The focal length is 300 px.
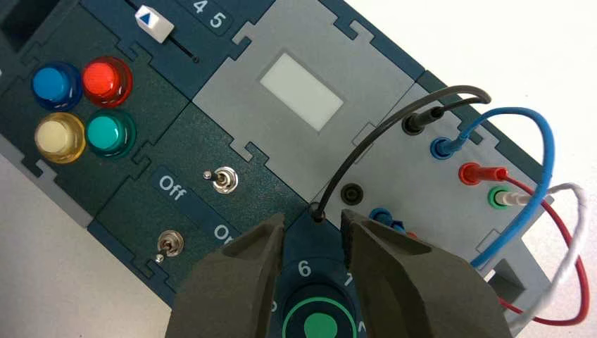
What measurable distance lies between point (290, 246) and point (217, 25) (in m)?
0.148

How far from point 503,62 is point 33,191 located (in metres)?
0.435

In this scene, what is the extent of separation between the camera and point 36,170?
0.197 metres

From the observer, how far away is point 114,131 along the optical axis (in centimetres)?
18.5

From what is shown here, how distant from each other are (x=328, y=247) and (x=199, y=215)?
8.4cm

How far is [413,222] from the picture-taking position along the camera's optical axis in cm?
18.4

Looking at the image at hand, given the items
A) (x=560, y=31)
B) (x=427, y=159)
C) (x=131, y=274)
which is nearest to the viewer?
(x=427, y=159)

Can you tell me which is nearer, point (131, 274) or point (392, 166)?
point (392, 166)

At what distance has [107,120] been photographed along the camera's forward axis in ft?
0.606

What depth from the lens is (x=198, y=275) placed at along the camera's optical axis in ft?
0.250

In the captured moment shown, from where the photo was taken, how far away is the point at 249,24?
189mm

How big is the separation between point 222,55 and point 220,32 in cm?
1.5

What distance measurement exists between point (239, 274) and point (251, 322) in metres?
0.012

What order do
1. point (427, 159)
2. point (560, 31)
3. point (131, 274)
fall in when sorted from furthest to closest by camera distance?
point (131, 274) > point (560, 31) > point (427, 159)

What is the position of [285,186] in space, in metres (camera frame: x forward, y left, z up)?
(0.188, 0.007, -0.012)

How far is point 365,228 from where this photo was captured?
4.33 inches

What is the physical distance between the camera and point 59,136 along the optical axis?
187mm

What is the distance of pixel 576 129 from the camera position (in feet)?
0.772

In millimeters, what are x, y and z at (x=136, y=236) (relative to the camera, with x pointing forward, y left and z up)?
(193, 104, -45)

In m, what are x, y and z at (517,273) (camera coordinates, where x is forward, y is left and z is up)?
(0.181, -0.134, -0.065)

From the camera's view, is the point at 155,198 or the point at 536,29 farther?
the point at 536,29

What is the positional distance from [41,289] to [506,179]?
39.4 cm

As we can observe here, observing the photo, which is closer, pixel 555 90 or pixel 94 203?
pixel 94 203
